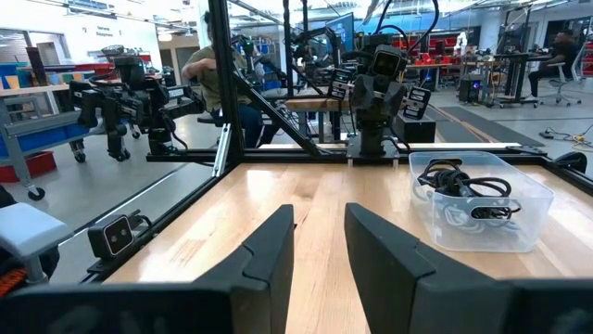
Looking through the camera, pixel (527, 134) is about 3.02 meters away.
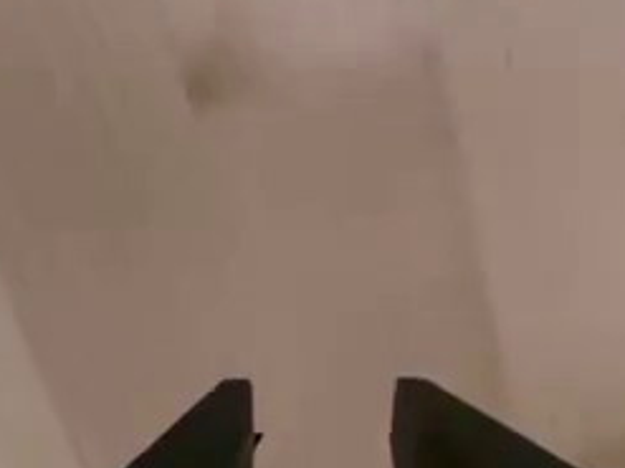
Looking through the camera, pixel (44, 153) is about 0.15 meters away.
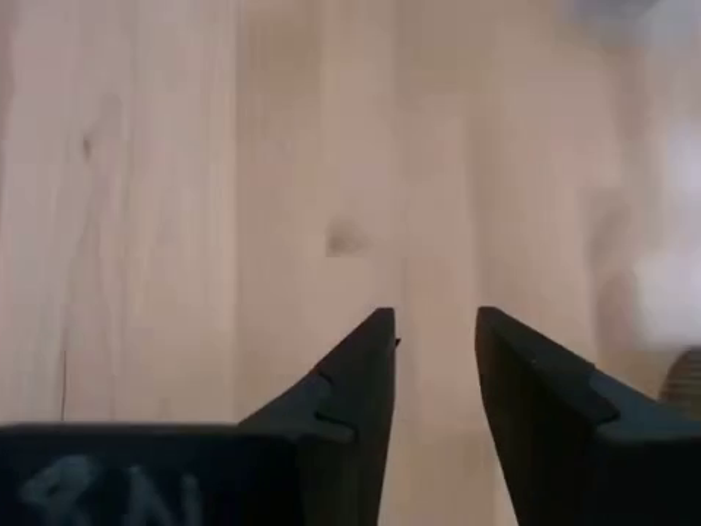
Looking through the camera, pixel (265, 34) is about 0.26 meters away.
